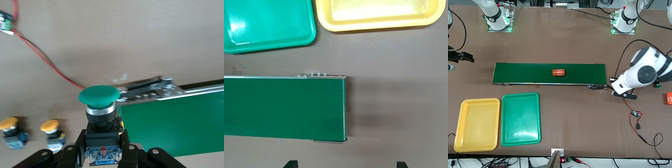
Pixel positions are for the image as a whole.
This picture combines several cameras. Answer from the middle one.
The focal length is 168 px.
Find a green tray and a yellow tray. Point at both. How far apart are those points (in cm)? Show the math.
Green tray: pixel (264, 21), depth ≈ 39.9 cm
Yellow tray: pixel (380, 13), depth ≈ 36.9 cm
Difference in the image plane ≈ 27.6 cm
Depth difference = 39.9 − 36.9 = 3.0 cm
Total distance = √(difference in the image plane² + depth difference²) = √(27.6² + 3.0²) = 27.8 cm
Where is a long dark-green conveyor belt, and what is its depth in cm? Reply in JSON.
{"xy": [281, 108], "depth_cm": 38.7}
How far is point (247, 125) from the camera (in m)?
0.408
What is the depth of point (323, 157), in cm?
50.1
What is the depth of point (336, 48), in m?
0.403
